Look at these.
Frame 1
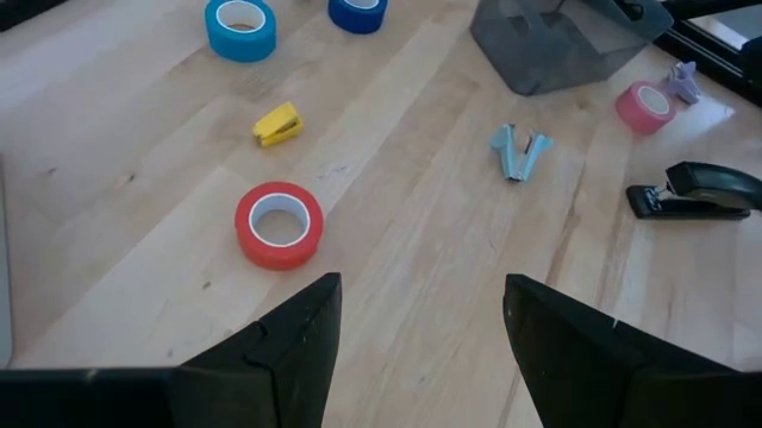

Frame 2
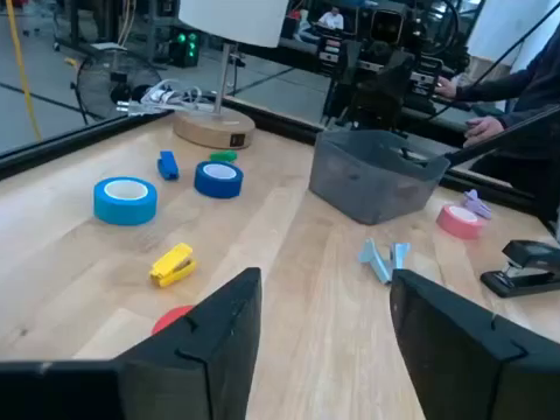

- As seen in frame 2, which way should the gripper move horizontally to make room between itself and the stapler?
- left
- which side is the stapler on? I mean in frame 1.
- right
